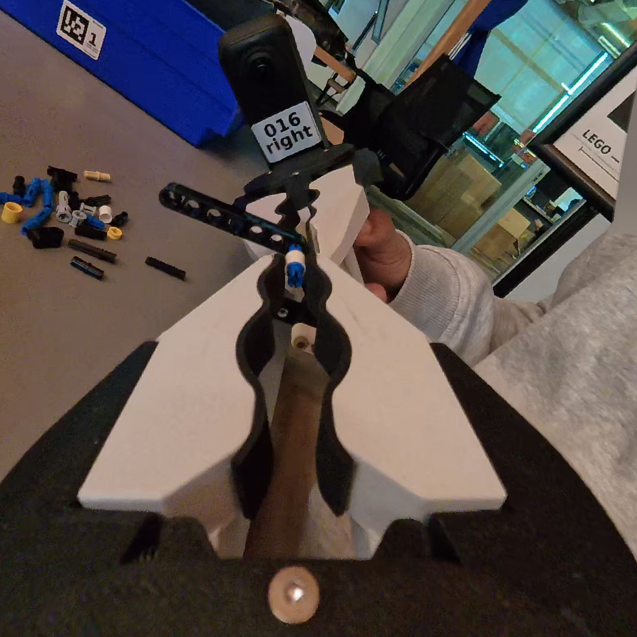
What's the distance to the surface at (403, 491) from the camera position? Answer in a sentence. The surface at (403, 491) lies at roughly 6.7 centimeters from the camera.
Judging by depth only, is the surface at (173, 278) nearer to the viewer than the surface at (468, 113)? yes
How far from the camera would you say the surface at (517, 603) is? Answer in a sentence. Seen from the camera, the surface at (517, 603) lies at a depth of 5.2 centimeters.
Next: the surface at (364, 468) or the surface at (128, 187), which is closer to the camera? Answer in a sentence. From the camera's viewpoint, the closer of the surface at (364, 468) and the surface at (128, 187) is the surface at (364, 468).
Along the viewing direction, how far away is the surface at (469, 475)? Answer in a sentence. The photo places the surface at (469, 475) at a depth of 7.0 centimeters.
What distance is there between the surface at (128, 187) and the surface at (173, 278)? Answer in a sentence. distance from the surface at (128, 187) to the surface at (173, 278) is roughly 9.1 centimeters
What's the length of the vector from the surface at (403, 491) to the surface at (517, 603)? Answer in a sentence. Measured in 3D, the distance from the surface at (403, 491) to the surface at (517, 603) is 1.9 centimeters.
